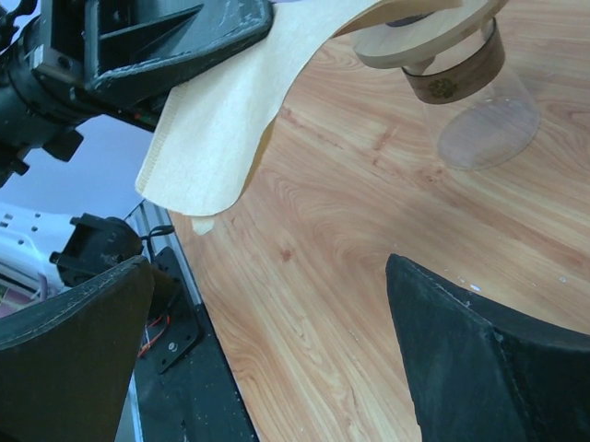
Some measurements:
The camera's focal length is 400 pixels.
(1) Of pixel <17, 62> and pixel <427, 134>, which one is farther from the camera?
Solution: pixel <427, 134>
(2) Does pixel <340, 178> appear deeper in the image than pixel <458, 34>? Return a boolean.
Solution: true
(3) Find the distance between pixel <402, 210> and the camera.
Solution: 38.1 cm
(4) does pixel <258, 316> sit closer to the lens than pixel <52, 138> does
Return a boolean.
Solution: false
